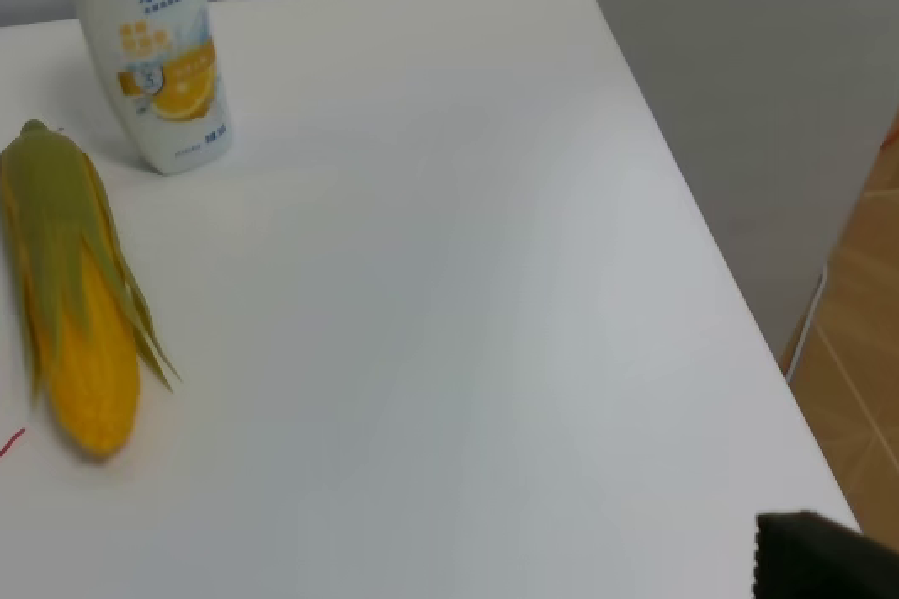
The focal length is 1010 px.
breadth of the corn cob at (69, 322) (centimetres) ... 5
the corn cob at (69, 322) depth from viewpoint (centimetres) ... 41
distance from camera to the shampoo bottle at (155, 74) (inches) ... 18
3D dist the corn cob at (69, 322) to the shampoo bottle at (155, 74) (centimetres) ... 13
